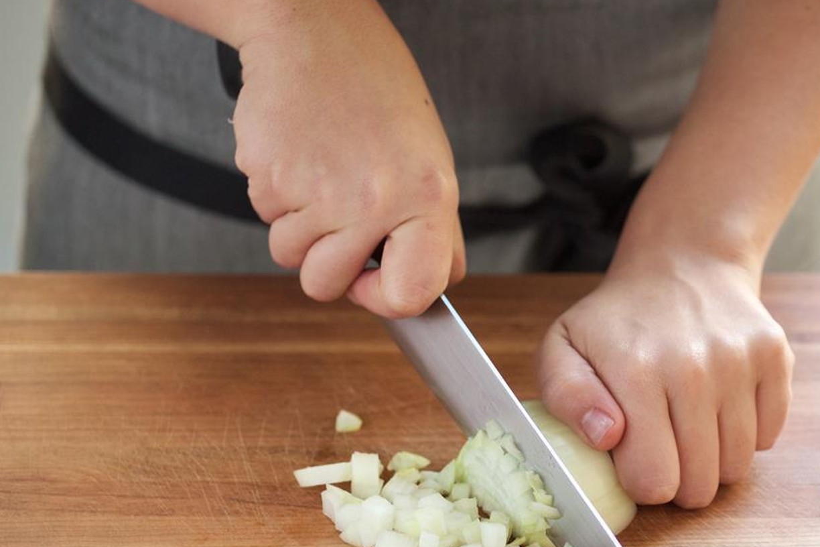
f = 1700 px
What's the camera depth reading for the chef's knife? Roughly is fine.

0.71 m

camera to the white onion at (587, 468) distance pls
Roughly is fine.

0.70 m

